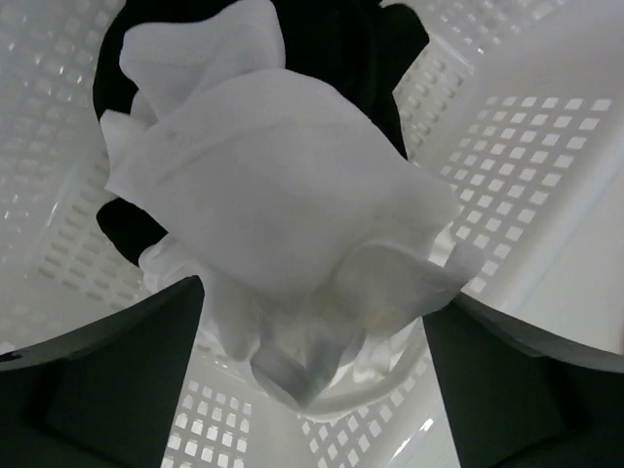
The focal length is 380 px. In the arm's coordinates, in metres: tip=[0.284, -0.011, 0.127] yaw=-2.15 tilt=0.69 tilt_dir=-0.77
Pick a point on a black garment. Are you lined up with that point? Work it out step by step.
Black garment: at (341, 39)
Where the gripper would land if lowered vertically: (309, 284)
Offset right in the picture ≈ 0.017 m
Offset up in the picture ≈ 0.097 m
Picture right, in the arm's axes = (cos(yaw), sin(yaw)) = (cos(-2.15), sin(-2.15)) = (-0.547, -0.837)
Picture up, in the arm's axes = (-sin(yaw), cos(yaw)) = (0.837, -0.547)
Move = offset right * picture right + offset up * picture up = 0.017 * (-0.547, -0.837) + 0.097 * (0.837, -0.547) = (0.072, -0.067) m
Goal = tip + move = (0.284, -0.011) + (0.072, -0.067) = (0.356, -0.078) m
Length of the move = sqrt(0.072^2 + (-0.067)^2) = 0.098 m
Lined up (within 0.02 m)? 0.098 >= 0.02, so no
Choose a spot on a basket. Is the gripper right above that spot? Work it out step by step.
Basket: at (510, 102)
Where the gripper would land if lowered vertically: (309, 284)
Offset right in the picture ≈ 0.131 m
Offset up in the picture ≈ 0.081 m
Picture right, in the arm's axes = (cos(yaw), sin(yaw)) = (cos(-2.15), sin(-2.15)) = (-0.547, -0.837)
Picture up, in the arm's axes = (-sin(yaw), cos(yaw)) = (0.837, -0.547)
Move = offset right * picture right + offset up * picture up = 0.131 * (-0.547, -0.837) + 0.081 * (0.837, -0.547) = (-0.004, -0.154) m
Goal = tip + move = (0.284, -0.011) + (-0.004, -0.154) = (0.280, -0.165) m
Length of the move = sqrt((-0.004)^2 + (-0.154)^2) = 0.154 m
Lined up (within 0.02 m)? 0.154 >= 0.02, so no
